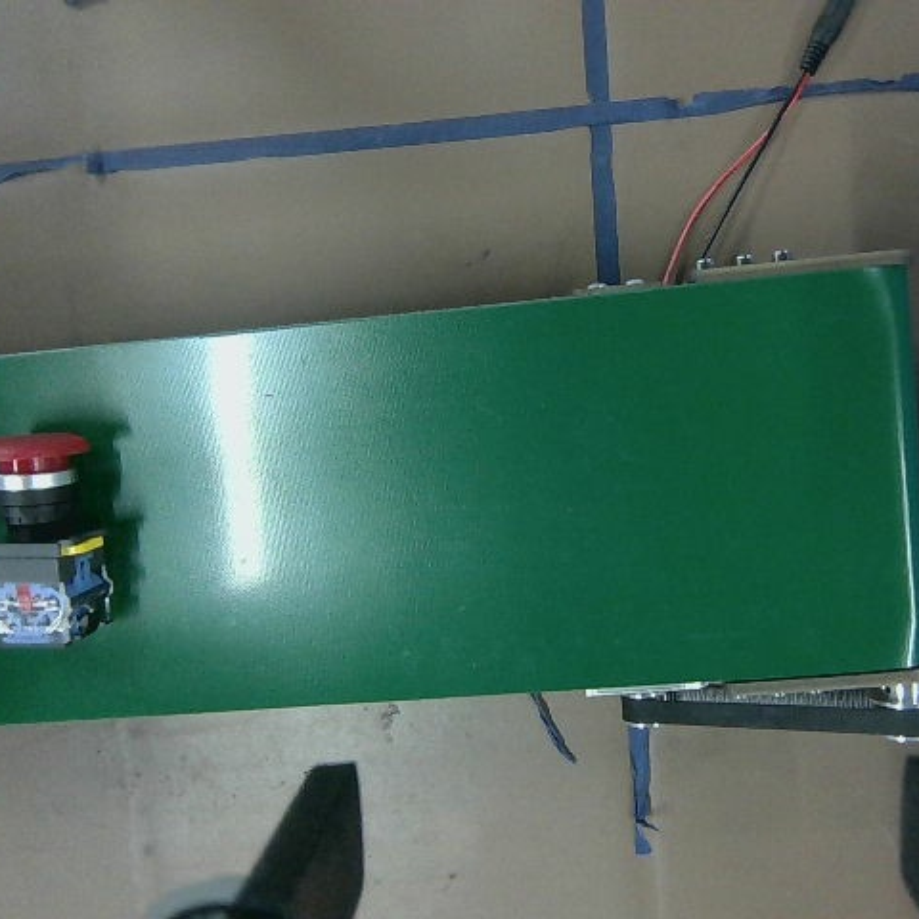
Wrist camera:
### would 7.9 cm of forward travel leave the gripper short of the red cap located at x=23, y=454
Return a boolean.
True

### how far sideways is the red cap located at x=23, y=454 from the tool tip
Left by 21.4 cm.

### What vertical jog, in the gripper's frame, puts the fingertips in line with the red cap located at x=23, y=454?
Up by 4.0 cm.

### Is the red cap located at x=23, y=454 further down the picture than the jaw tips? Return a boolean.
False.

